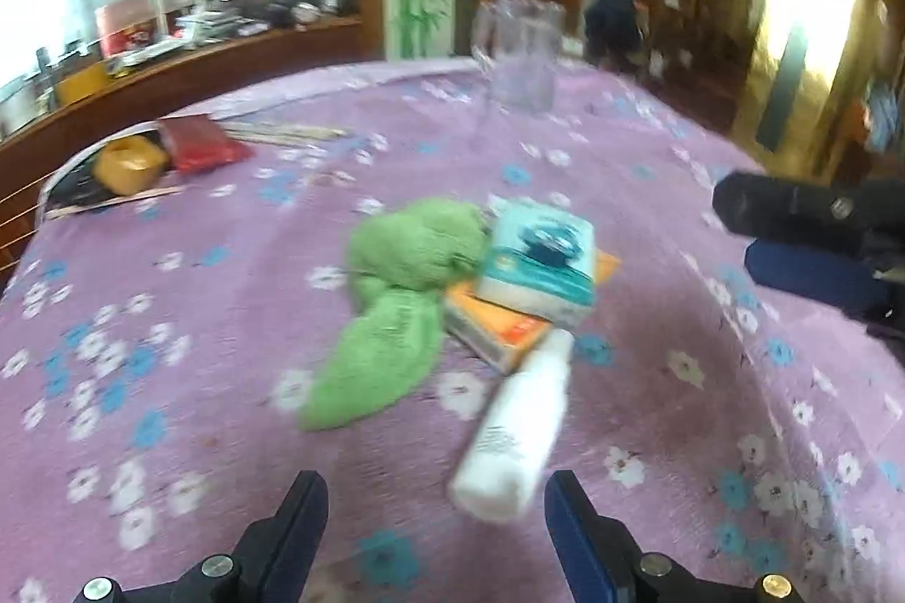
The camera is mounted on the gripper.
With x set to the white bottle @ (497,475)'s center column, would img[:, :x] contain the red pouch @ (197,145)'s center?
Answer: yes
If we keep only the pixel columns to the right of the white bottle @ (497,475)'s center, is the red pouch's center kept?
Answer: no
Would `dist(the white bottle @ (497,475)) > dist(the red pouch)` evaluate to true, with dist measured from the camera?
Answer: no
